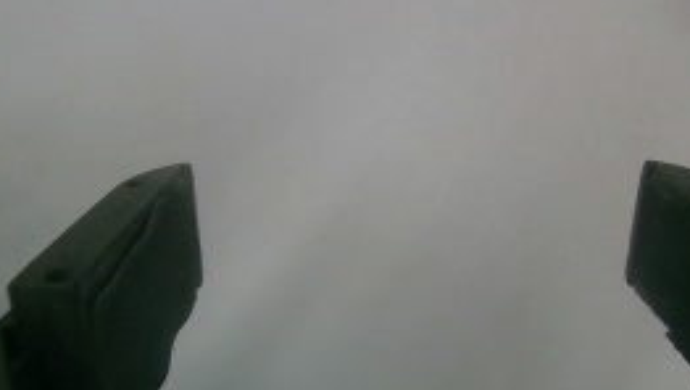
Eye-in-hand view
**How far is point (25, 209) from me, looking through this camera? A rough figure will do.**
Looks like 18 cm.

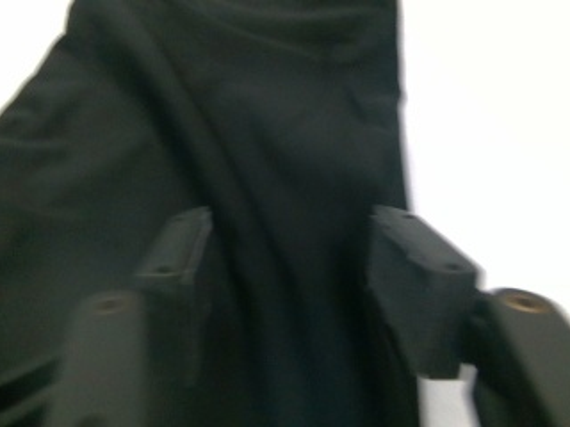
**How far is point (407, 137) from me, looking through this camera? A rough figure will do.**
Looks like 17 cm.

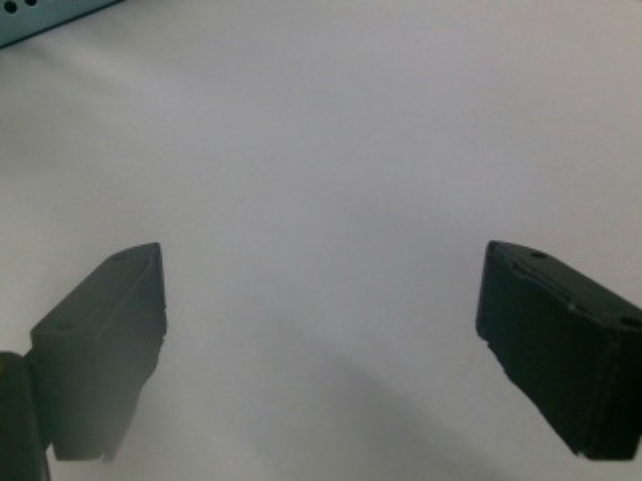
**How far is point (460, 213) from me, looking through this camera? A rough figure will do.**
Looks like 19 cm.

